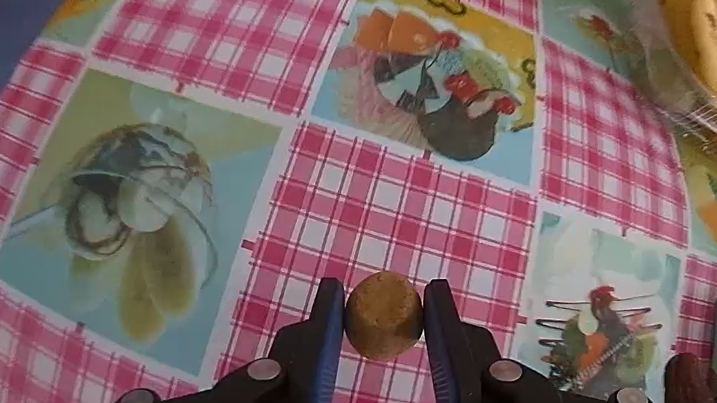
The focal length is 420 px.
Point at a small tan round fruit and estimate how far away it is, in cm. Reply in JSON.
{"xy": [384, 313], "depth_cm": 10.9}
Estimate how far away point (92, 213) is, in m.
0.15
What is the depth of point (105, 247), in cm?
15.0
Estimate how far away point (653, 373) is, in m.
0.19
